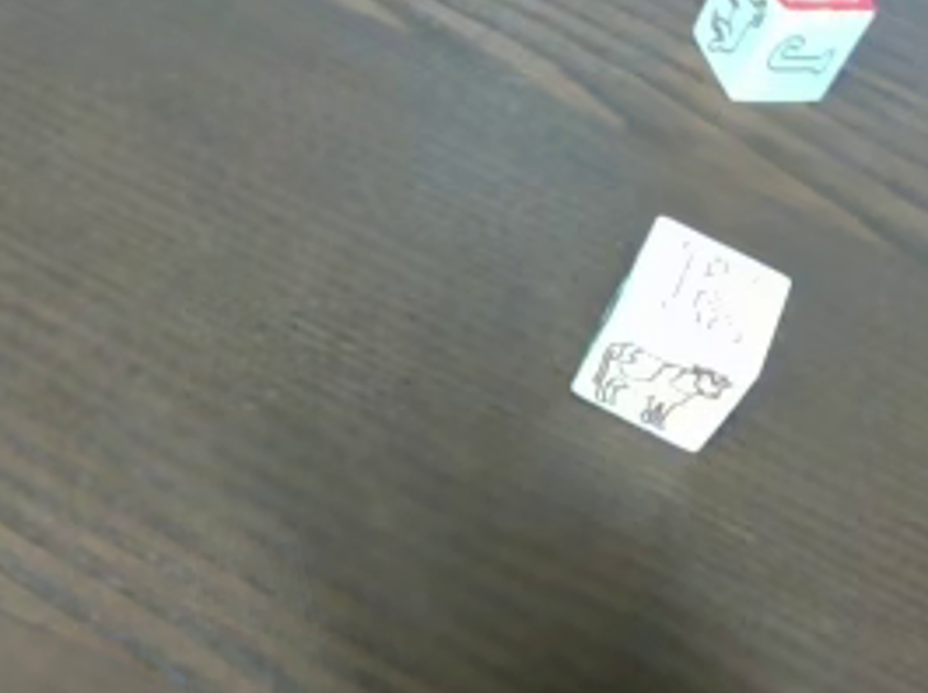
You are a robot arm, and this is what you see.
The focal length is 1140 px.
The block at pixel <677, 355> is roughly 1.2 in across.
